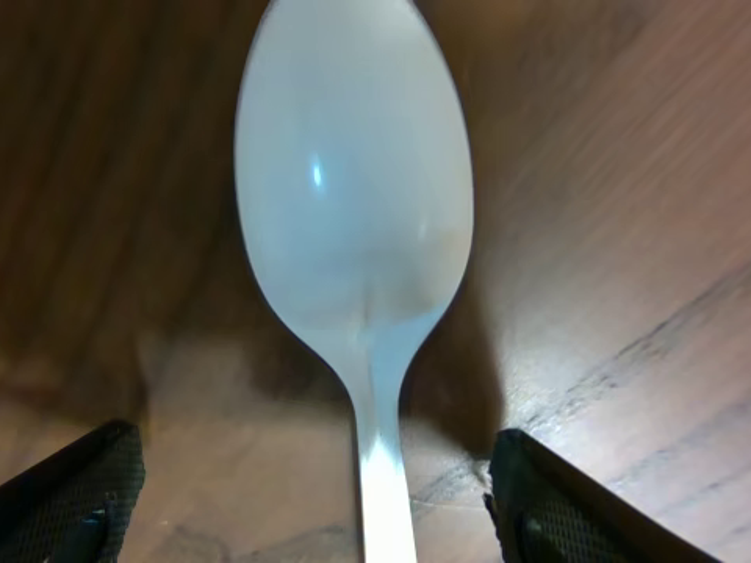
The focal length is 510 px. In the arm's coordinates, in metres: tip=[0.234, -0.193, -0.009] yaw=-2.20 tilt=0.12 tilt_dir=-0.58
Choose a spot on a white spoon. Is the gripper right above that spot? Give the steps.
White spoon: at (351, 146)
Spot straight below the gripper: (312, 449)
Offset right in the image ≈ 0.006 m
Offset up in the image ≈ 0.059 m
Image right, in the arm's axes = (cos(yaw), sin(yaw)) = (cos(-2.20), sin(-2.20)) = (-0.589, -0.808)
Image up, in the arm's axes = (-sin(yaw), cos(yaw)) = (0.808, -0.589)
Move = offset right × image right + offset up × image up = 0.006 × (-0.589, -0.808) + 0.059 × (0.808, -0.589) = (0.044, -0.040) m
New position = tip + move = (0.234, -0.193) + (0.044, -0.040) = (0.278, -0.233) m
Distance to move = √(0.044² + (-0.040)²) = 0.059 m
Lined up (within 0.02 m)? 0.059 ≥ 0.02, so no
